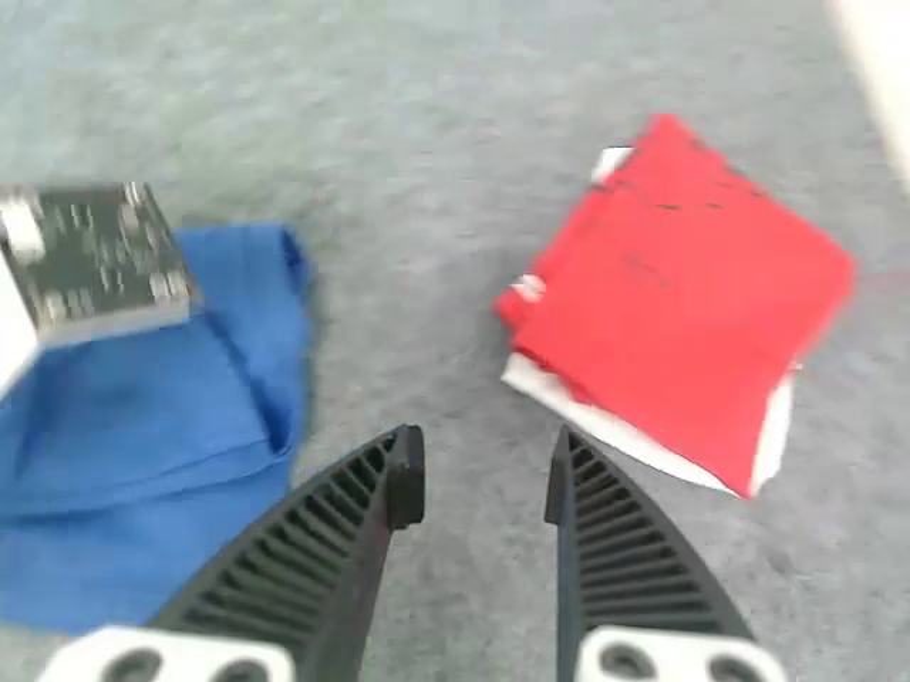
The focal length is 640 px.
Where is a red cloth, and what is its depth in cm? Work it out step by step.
Location: (690, 287)
Edges: (572, 217), (781, 379)
Apparent span = sqrt((781 - 572)^2 + (379 - 217)^2) = 264 px
Actual span ≈ 14.2 cm
Distance from the camera = focal length * actual span / apparent span = 640 * 14.2 / 264 = 34.4 cm
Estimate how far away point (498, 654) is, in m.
0.299
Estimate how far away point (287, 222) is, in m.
0.341
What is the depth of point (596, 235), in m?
0.341
